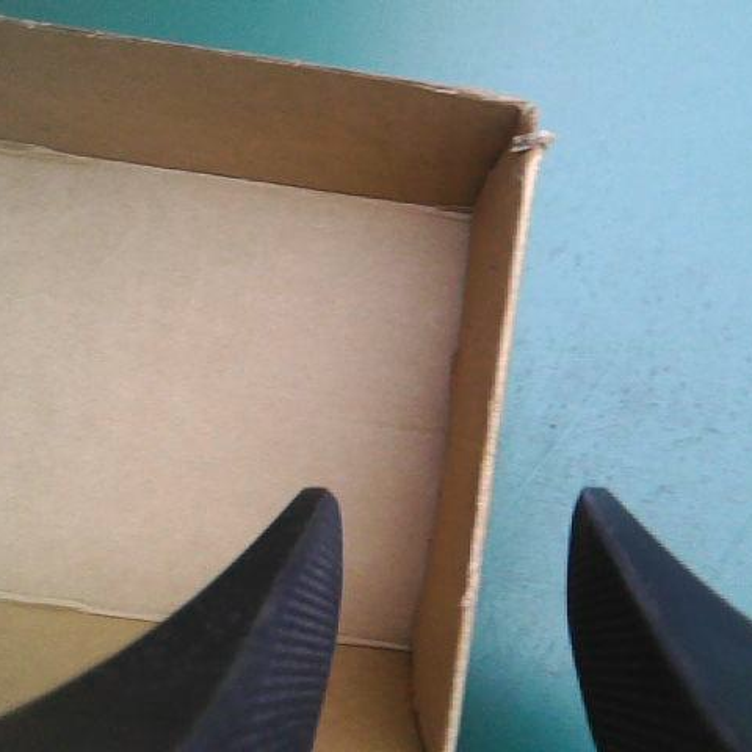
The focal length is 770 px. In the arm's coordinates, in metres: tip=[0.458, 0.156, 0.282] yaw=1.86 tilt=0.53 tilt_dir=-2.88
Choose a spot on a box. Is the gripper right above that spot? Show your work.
Box: pixel (231, 270)
Where the gripper would land: (435, 502)
Gap right in the image ~ -0.080 m
Gap up in the image ~ 0.088 m
Image right, in the arm's axes = (cos(yaw), sin(yaw)) = (cos(1.86), sin(1.86)) = (-0.285, 0.958)
Image up, in the arm's axes = (-sin(yaw), cos(yaw)) = (-0.958, -0.285)
Move = gap right * image right + gap up * image up = -0.080 * (-0.285, 0.958) + 0.088 * (-0.958, -0.285) = (-0.062, -0.102) m
New position = tip + move = (0.458, 0.156) + (-0.062, -0.102) = (0.396, 0.054) m
Length of the move = sqrt((-0.062)**2 + (-0.102)**2) = 0.119 m
Lined up (within 0.02 m)? 0.119 >= 0.02, so no
